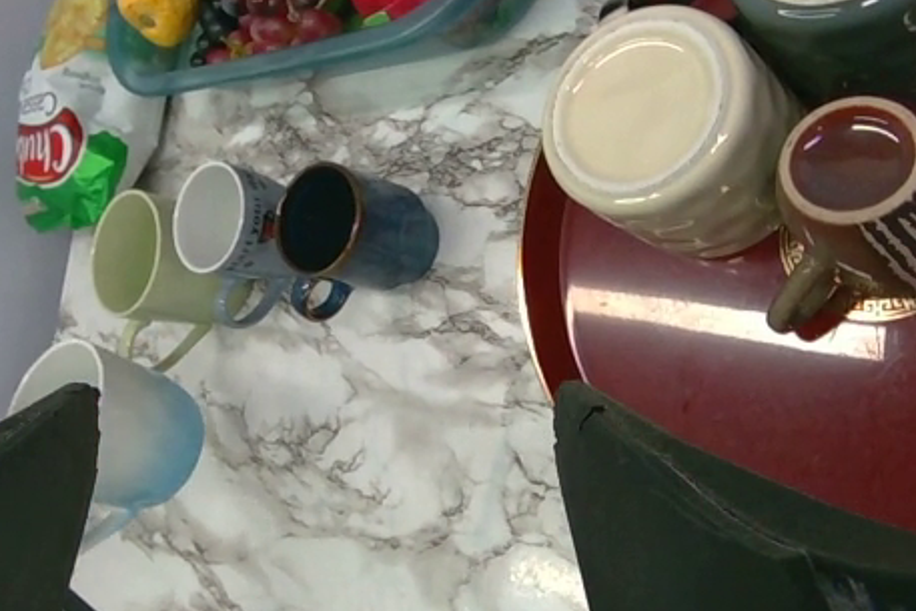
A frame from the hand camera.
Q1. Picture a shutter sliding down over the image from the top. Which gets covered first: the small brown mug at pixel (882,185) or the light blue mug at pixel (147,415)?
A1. the small brown mug

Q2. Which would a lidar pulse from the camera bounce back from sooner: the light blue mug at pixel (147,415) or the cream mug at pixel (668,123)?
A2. the cream mug

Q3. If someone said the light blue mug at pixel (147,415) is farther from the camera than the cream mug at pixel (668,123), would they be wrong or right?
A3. right

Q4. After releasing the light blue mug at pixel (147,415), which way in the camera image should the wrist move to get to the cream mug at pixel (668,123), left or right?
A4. right

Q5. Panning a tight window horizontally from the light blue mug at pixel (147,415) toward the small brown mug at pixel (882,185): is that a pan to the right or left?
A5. right

